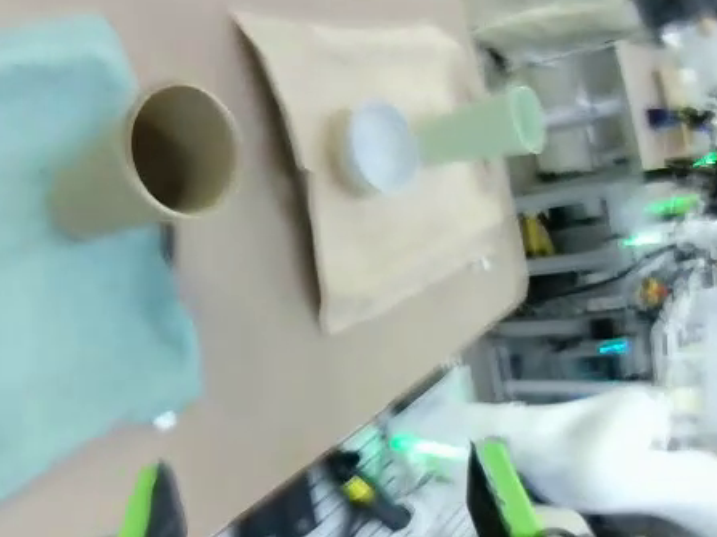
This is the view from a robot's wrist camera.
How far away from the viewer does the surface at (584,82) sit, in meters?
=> It's 3.507 meters away.
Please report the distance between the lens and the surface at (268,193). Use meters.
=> Roughly 0.600 meters from the viewpoint.
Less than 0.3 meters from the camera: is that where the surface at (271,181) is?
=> nope
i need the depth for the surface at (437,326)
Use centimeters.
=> Roughly 80.7 centimeters from the viewpoint.
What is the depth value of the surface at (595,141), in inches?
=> It's about 138.6 inches away.
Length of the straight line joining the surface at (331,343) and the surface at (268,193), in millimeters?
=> 183 millimeters
